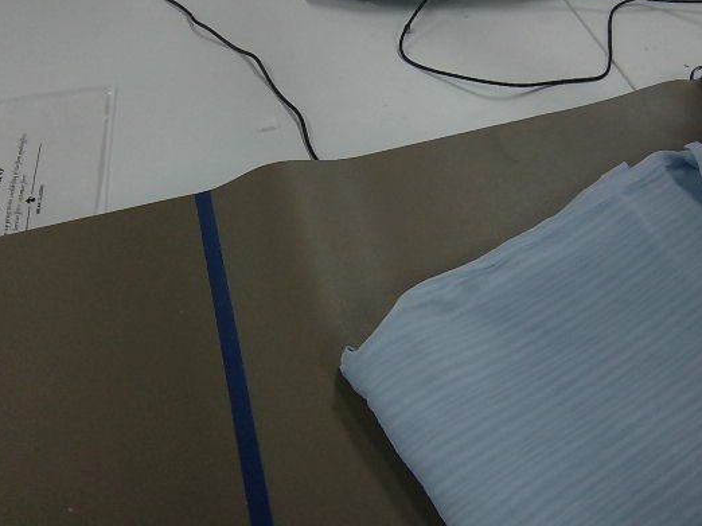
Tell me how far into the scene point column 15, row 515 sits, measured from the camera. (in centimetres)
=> Close to 30.0 centimetres.
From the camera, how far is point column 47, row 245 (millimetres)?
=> It's roughly 385 millimetres from the lens.
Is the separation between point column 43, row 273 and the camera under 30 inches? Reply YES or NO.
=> YES
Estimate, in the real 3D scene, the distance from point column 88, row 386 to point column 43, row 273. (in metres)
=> Somewhere around 0.082 metres.
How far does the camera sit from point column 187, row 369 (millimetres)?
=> It's 337 millimetres away.
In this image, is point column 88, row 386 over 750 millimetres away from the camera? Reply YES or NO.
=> NO
